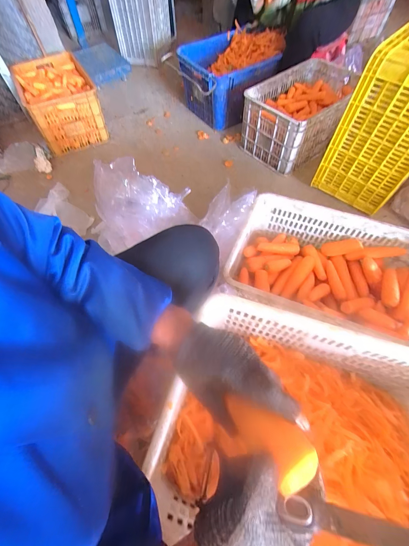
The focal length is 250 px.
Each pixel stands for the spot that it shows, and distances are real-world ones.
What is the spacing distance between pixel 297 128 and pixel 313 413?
104.6cm

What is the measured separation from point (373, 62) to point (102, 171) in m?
0.87

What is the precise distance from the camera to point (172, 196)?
0.89m

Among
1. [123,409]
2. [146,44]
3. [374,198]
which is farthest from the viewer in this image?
[146,44]

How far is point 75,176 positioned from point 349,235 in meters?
1.33

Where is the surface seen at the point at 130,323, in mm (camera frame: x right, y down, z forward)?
(-98, 66, 323)

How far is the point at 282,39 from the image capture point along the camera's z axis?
1.42 metres

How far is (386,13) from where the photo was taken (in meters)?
1.82

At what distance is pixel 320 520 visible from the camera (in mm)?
232

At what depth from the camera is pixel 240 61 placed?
4.765 ft

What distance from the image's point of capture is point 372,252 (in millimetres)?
793

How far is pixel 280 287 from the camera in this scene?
81.4cm

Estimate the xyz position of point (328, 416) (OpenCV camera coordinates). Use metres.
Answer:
(0.279, 0.322, 0.578)

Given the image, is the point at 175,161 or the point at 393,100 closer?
the point at 393,100

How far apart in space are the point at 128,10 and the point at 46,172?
1.76 meters

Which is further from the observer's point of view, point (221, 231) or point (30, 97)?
point (30, 97)

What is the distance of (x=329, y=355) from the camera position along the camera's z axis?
0.65 meters

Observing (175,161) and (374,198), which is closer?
(374,198)

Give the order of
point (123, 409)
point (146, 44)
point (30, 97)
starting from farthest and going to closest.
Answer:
point (146, 44)
point (30, 97)
point (123, 409)

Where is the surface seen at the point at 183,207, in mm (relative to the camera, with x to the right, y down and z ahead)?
(-77, -229, 861)

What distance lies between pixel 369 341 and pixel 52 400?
0.57 metres

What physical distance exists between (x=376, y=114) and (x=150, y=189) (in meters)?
0.81

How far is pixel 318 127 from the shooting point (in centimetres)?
111.1
